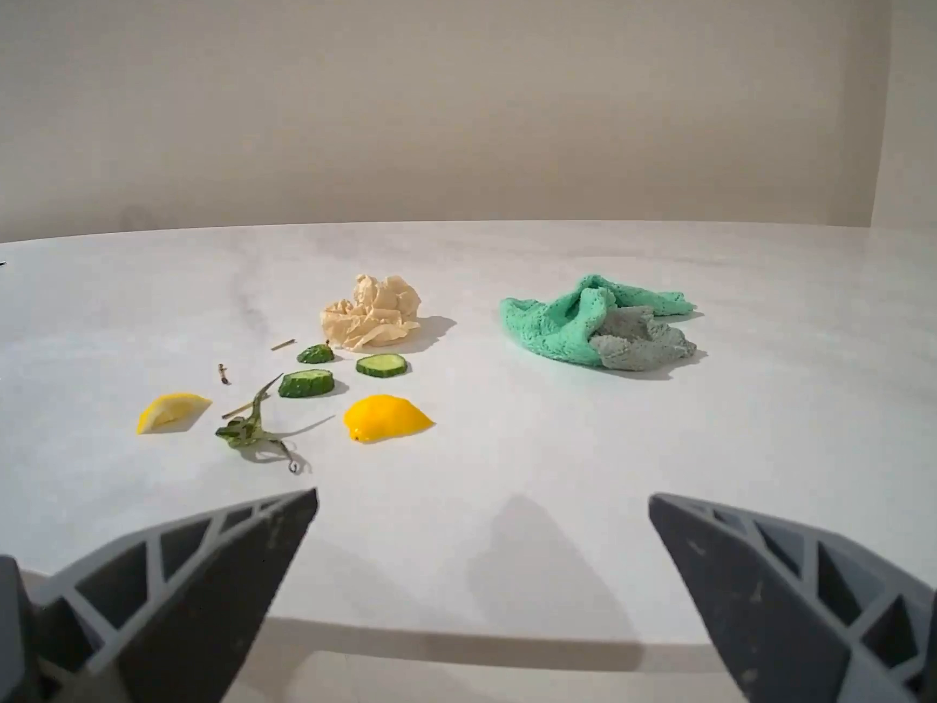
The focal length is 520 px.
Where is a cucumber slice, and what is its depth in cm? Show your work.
Position in the image: (303, 383)
Edges: (278, 386), (334, 380)
Span in the image = √((334 - 278)² + (386 - 380)²) = 56 px
Actual span ≈ 2.9 cm
Distance = focal length × actual span / span in the image = 520 × 2.9 / 56 = 26.9 cm
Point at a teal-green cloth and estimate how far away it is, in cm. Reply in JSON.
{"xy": [548, 338], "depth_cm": 31.5}
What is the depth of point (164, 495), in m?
0.188
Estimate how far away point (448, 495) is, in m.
0.188
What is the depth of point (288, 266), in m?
0.589
